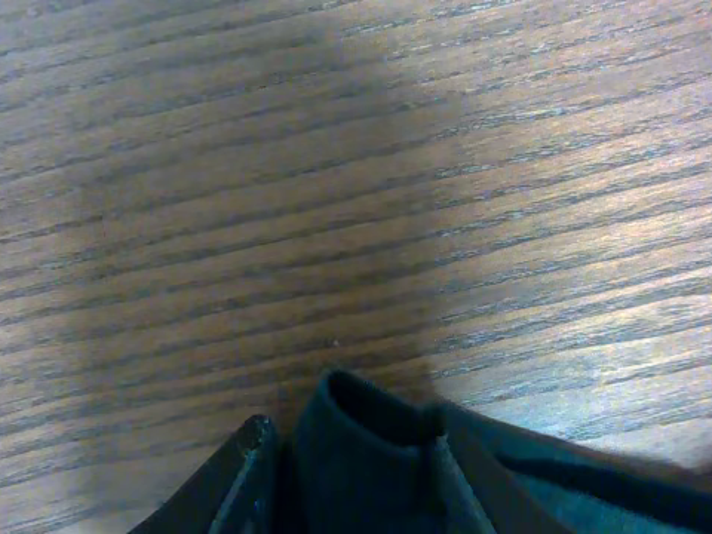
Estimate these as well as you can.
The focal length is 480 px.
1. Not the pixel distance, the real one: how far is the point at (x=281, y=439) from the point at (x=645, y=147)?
about 0.096 m
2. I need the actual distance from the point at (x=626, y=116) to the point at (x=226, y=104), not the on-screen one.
about 0.081 m
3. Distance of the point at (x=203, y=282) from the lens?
about 0.096 m
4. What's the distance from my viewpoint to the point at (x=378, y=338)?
about 0.098 m
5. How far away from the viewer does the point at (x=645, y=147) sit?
about 0.100 m
